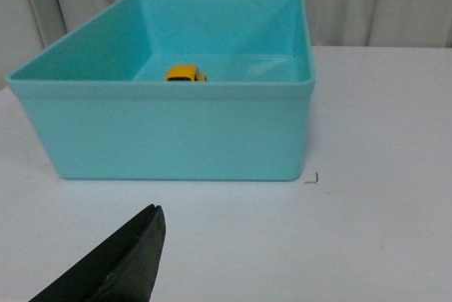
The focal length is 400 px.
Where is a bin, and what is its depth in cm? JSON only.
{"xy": [183, 132], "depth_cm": 33.9}
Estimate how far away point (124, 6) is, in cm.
52.3
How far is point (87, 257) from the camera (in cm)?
7.8
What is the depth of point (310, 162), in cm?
39.4
